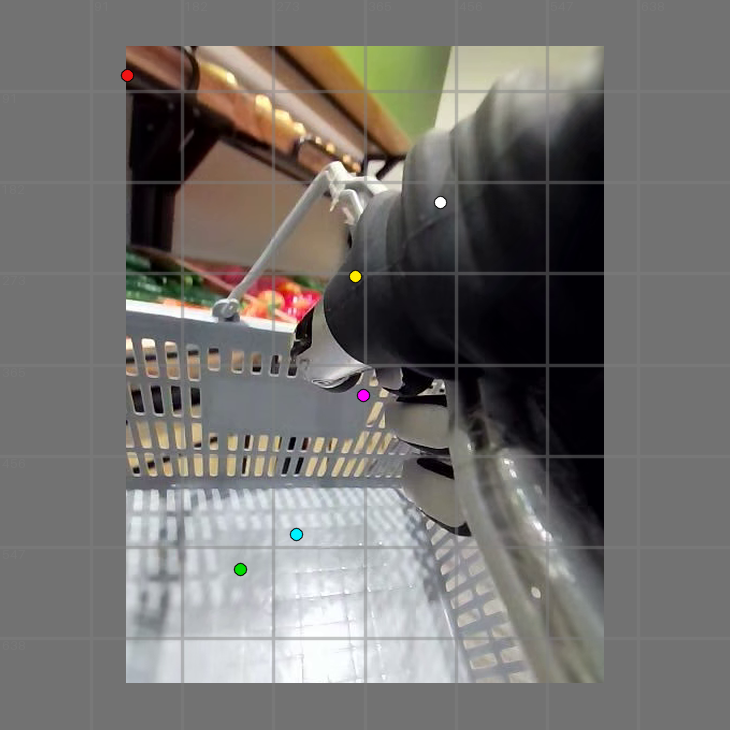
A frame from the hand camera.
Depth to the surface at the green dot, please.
Roughly 0.261m
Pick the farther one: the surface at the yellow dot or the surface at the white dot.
The surface at the yellow dot
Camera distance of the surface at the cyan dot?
Roughly 0.292m
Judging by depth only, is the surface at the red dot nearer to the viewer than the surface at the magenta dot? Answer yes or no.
No
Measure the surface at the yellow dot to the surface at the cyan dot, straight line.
Roughly 0.284m
